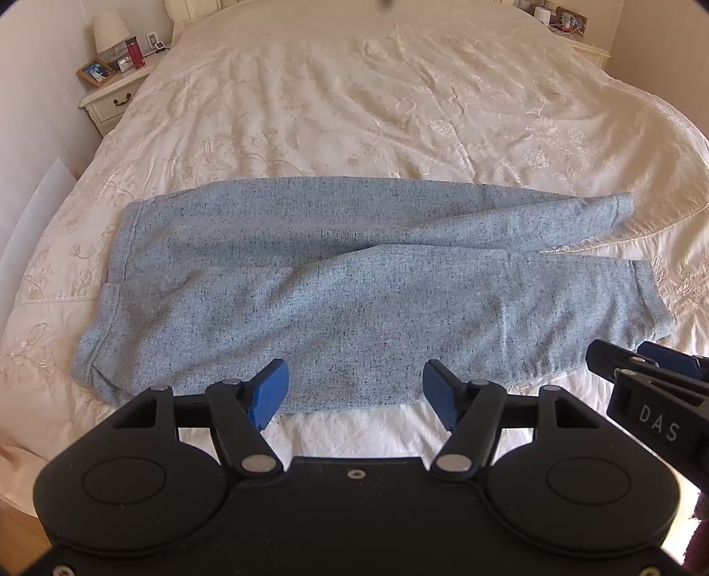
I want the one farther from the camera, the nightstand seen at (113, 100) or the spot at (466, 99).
nightstand seen at (113, 100)
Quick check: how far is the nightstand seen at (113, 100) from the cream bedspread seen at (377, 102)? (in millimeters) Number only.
1430
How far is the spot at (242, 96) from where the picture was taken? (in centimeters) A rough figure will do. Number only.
62
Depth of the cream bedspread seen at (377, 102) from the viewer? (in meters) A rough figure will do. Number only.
0.58
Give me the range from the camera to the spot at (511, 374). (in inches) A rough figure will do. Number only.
13
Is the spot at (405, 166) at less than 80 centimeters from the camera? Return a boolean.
True
